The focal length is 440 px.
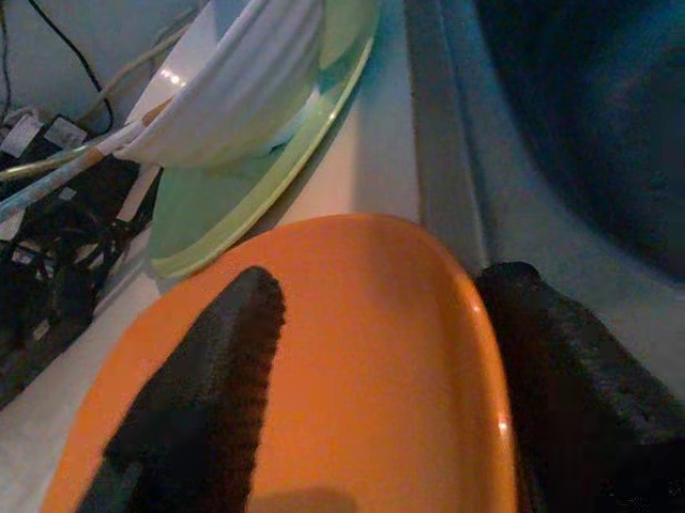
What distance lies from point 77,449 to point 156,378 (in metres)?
0.19

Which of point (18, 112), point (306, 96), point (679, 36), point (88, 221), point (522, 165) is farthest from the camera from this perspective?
point (18, 112)

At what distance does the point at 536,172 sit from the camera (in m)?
0.12

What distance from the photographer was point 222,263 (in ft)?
0.67

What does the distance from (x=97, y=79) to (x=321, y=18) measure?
39.8cm

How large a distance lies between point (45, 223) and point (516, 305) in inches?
20.15

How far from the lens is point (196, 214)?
27.8cm

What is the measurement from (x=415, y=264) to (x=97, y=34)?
494 mm

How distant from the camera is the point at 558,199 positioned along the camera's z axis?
0.372 feet

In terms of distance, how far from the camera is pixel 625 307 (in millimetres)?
86

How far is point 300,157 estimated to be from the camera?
8.24 inches

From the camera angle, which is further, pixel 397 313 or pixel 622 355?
pixel 397 313

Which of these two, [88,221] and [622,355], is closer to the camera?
[622,355]

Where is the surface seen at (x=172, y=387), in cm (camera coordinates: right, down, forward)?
(-2.6, 1.9, 6.7)

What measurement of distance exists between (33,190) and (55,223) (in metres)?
0.26

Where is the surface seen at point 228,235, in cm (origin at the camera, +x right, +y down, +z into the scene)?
(-5.5, -1.2, 21.1)

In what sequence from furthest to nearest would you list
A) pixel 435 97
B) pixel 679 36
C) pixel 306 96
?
pixel 679 36 → pixel 306 96 → pixel 435 97

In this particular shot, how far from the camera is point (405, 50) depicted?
210 mm

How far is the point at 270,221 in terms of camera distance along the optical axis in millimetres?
217

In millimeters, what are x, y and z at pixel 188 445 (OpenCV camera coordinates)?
(-21, 26, 60)

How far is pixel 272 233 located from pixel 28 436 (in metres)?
0.31

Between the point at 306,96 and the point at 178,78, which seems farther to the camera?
the point at 178,78

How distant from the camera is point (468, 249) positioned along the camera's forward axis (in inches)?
4.78
